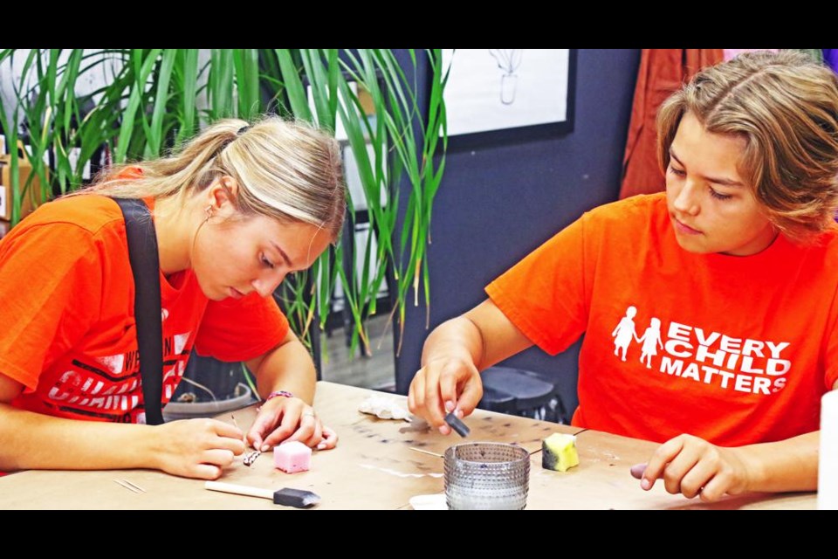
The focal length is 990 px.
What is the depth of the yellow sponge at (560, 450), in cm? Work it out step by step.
Endpoints: (560, 433), (560, 472)
Real span ≈ 5.8 cm
Span in the image = 472 - 433 = 39 px
Distance = focal length * real span / span in the image = 990 * 5.8 / 39 = 147.2 cm
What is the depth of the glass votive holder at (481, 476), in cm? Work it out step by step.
Endpoints: (443, 476), (529, 476)
Real span ≈ 10.9 cm
Span in the image = 529 - 443 = 86 px
Distance = focal length * real span / span in the image = 990 * 10.9 / 86 = 125.5 cm
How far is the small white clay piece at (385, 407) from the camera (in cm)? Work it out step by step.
Endpoints: (358, 407), (412, 415)
Real span ≈ 9.5 cm
Span in the image = sqrt((412 - 358)^2 + (415 - 407)^2) = 55 px
Distance = focal length * real span / span in the image = 990 * 9.5 / 55 = 171.0 cm
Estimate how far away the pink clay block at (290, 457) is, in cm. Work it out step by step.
Endpoints: (273, 457), (312, 457)
Real span ≈ 5.6 cm
Span in the image = 312 - 273 = 39 px
Distance = focal length * real span / span in the image = 990 * 5.6 / 39 = 142.2 cm
